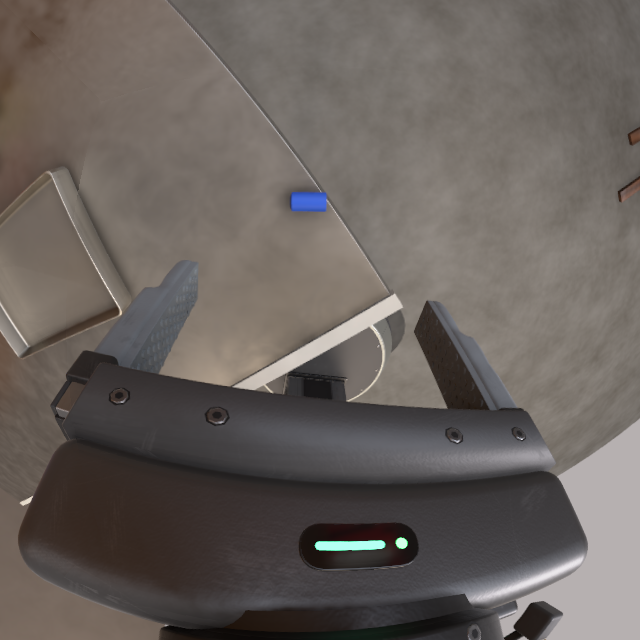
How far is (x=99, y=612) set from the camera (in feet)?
4.710

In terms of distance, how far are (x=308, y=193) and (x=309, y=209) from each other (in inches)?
0.64

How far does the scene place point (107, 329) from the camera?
393mm

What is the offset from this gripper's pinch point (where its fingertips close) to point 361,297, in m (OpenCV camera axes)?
(0.053, -0.017, 0.233)

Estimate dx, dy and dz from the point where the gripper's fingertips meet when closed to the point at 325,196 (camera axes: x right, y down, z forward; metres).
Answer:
(0.009, -0.111, 0.150)

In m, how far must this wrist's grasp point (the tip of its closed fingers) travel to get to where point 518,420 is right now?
0.105

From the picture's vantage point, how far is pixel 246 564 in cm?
3.5

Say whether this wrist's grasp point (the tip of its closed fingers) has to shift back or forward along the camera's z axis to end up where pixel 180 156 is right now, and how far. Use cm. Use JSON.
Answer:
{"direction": "forward", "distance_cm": 13.1}

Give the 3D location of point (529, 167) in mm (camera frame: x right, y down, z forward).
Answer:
(838, -610, 1004)

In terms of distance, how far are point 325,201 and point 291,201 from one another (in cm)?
3.3

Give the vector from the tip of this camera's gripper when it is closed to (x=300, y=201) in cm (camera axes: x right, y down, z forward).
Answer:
(-1.6, -10.5, 14.9)

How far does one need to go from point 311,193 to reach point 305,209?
0.057ft

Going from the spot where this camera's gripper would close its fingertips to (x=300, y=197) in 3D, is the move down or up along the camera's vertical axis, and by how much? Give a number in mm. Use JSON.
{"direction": "up", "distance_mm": 109}

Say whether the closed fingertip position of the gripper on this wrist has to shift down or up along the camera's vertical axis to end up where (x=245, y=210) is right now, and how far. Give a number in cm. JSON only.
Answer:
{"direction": "up", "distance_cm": 10.5}

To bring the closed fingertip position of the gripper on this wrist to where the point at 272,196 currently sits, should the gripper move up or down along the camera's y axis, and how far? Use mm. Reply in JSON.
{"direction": "up", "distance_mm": 117}

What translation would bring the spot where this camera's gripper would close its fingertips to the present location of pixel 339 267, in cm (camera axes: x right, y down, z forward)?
(2.5, -4.9, 21.0)

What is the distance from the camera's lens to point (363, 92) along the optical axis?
34.50 inches

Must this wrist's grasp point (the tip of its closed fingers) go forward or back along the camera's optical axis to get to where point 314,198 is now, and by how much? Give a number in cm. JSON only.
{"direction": "forward", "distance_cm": 14.9}

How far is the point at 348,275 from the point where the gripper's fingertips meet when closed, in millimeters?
223

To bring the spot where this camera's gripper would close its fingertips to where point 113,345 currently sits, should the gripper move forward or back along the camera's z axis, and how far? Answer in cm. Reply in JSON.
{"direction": "back", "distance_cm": 7.1}
